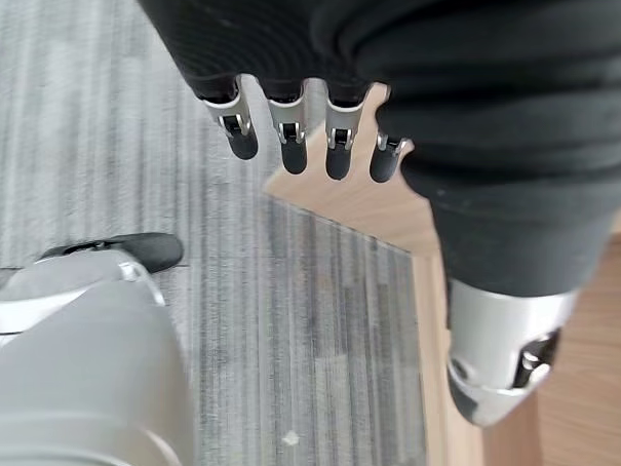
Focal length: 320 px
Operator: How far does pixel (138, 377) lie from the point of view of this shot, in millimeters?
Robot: 130 mm.
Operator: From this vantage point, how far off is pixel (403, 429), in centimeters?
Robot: 69.4 cm.
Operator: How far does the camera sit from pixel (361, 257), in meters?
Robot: 0.710 m.
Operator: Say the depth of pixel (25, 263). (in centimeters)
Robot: 46.6 cm.
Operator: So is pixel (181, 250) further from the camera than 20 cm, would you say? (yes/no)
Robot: Yes.
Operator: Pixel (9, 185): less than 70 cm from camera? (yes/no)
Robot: Yes.
